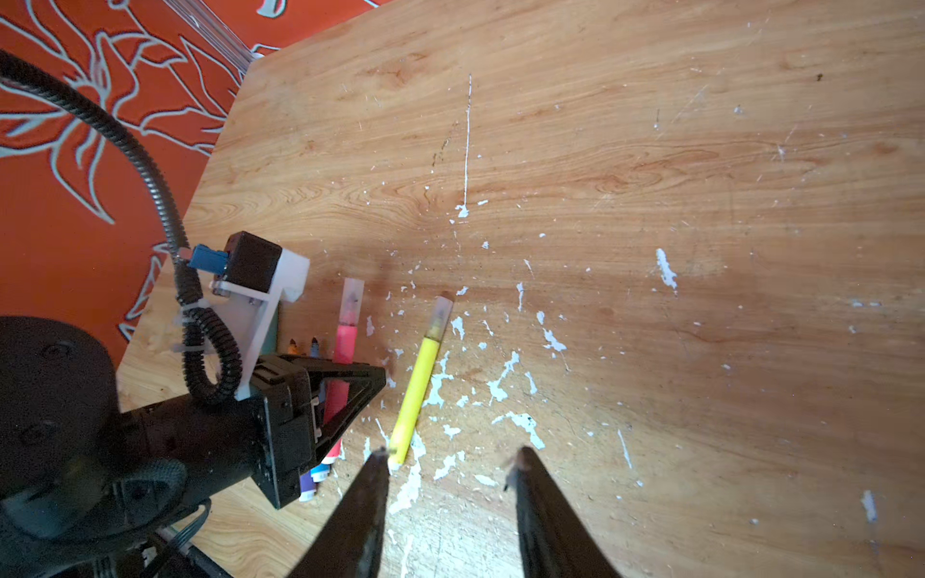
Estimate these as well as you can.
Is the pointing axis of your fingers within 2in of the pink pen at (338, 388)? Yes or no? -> No
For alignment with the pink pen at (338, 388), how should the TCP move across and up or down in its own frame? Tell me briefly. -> Go 3in to the left and 4in down.
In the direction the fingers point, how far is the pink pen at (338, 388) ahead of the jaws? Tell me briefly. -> Something like 5in.
